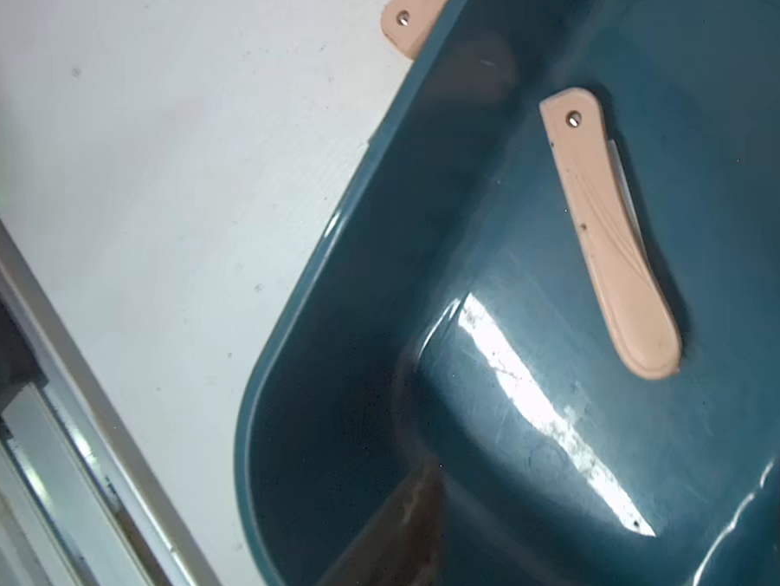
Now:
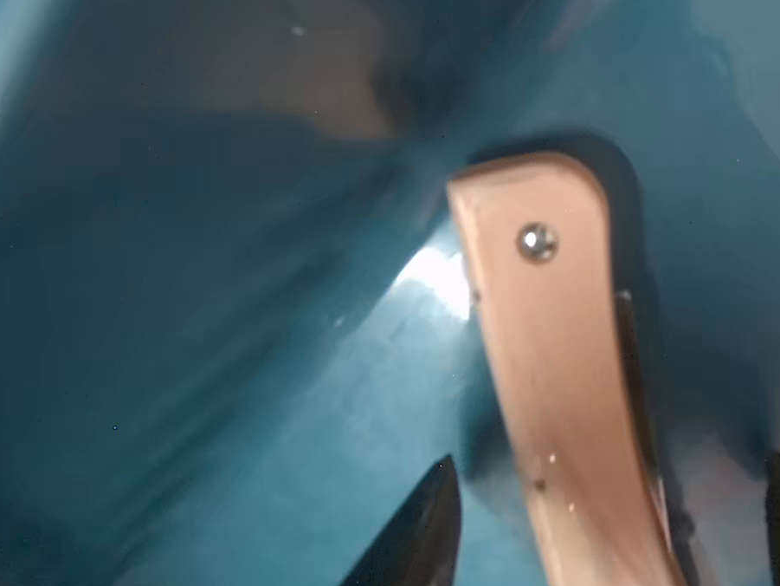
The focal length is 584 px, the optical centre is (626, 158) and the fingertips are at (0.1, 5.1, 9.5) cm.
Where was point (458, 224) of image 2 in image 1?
[543, 117]
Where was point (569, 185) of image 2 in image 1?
[582, 92]
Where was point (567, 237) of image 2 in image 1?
[585, 116]
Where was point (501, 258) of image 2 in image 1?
[560, 126]
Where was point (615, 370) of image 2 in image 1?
[610, 174]
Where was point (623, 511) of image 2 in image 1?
[622, 238]
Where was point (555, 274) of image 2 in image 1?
[582, 131]
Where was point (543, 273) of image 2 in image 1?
[577, 131]
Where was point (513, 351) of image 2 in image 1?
[568, 167]
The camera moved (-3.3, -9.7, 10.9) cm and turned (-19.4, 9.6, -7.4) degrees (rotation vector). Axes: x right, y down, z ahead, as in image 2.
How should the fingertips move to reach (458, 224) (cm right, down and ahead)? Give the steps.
Match in image 1: (543, 117)
Lens distortion: small
With the camera's turn undone = (543, 117) rotated by (19.4, -9.6, 7.4) degrees = (447, -120)
Shift in y = -120 - 224 = -344 px
Pixels from centre = -120 - 158 = -278 px
Depth = (focal length * move down - pixels from centre * move ahead) / shift = (584 * (-9.7) - (-278) * 10.9) / (-344) = (-5664.8 - (-3030.2)) / (-344) = -2634.6 / (-344) = 7.7 cm
Right of the camera = (x - centre x) * depth / focal length = (458 - 626) * 7.7 / 584 = -2.2 cm
Down from the camera = (y - centre y) * depth / focal length = (224 - 158) * 7.7 / 584 = 0.9 cm
Offset = (right, down, depth) - fingertips = (-2.2, 0.9, 7.7) - (0.1, 5.1, 9.5) = (-2.3, -4.2, -1.8) cm
Is that point where the fingertips would close? no
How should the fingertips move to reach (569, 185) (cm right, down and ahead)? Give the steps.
Match in image 1: (582, 92)
Lens distortion: small
With the camera's turn undone = (582, 92) rotated by (19.4, -9.6, 7.4) degrees = (495, -143)
Shift in y = -143 - 185 = -328 px
Pixels from centre = -143 - 158 = -301 px
Depth = (focal length * move down - pixels from centre * move ahead) / shift = (584 * (-9.7) - (-301) * 10.9) / (-328) = (-5664.8 - (-3280.9)) / (-328) = -2383.9 / (-328) = 7.3 cm
Right of the camera = (x - centre x) * depth / focal length = (569 - 626) * 7.3 / 584 = -0.7 cm
Down from the camera = (y - centre y) * depth / focal length = (185 - 158) * 7.3 / 584 = 0.3 cm
Offset = (right, down, depth) - fingertips = (-0.7, 0.3, 7.3) - (0.1, 5.1, 9.5) = (-0.8, -4.8, -2.2) cm
Is that point where the fingertips would close? no
